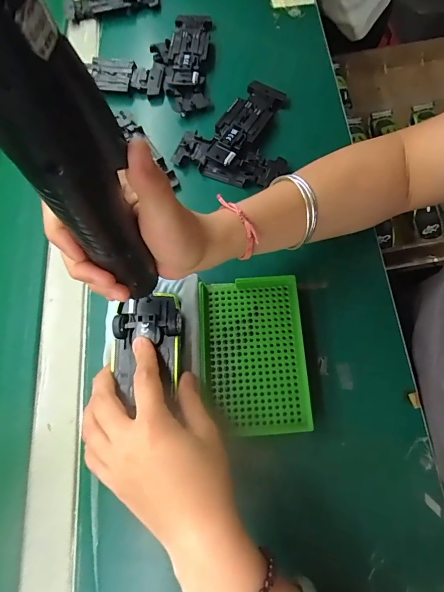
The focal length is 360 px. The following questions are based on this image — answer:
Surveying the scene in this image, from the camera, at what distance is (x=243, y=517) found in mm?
297

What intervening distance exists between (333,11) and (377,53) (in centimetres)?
12.2

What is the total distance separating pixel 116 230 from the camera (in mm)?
211

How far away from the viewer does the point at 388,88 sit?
719 millimetres

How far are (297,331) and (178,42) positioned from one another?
15.73 inches

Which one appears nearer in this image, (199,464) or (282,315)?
(199,464)

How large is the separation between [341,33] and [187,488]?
0.84 m

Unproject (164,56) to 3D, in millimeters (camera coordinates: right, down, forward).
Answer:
(-71, -306, 466)

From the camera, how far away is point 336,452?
31.2 centimetres

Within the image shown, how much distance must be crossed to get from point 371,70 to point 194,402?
0.78 m

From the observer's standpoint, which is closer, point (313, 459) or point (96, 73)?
point (313, 459)

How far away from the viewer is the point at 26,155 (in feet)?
0.48

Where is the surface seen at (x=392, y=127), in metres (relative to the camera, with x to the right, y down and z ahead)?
(0.325, -0.319, 0.649)

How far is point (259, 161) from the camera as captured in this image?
0.40 meters

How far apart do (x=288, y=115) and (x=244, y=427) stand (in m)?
0.36

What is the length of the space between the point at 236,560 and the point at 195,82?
472 mm

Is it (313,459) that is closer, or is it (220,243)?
(220,243)

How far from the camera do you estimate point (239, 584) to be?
0.21 meters

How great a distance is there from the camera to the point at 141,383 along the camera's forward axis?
0.26m

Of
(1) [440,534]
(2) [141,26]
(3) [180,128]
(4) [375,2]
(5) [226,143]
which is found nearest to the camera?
(1) [440,534]

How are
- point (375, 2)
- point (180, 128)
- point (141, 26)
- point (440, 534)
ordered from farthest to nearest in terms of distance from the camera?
point (375, 2) → point (141, 26) → point (180, 128) → point (440, 534)

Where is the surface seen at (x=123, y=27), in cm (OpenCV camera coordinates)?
(-13.2, -36.8, 50.8)

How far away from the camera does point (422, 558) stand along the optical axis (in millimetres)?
270
